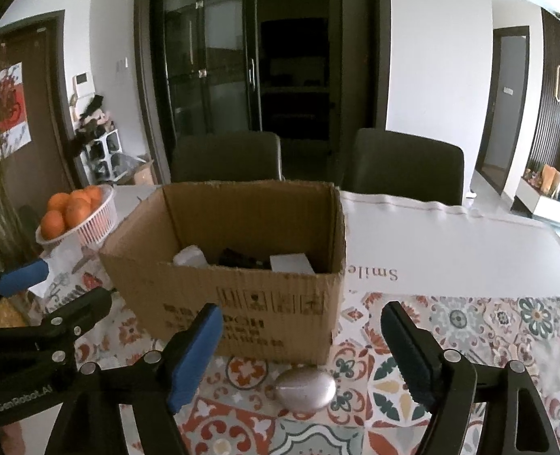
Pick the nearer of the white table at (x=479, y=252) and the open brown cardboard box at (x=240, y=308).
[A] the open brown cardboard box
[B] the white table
A
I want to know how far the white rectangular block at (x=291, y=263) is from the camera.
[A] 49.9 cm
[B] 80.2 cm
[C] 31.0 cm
C
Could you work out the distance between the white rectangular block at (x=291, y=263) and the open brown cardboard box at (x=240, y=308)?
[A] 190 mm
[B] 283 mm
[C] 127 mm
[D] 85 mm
C
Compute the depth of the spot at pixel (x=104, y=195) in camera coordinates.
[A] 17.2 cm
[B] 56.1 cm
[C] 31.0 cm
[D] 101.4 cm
B
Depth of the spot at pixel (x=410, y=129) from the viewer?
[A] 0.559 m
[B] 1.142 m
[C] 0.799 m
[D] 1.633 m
B
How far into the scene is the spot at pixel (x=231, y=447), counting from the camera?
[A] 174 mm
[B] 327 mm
A
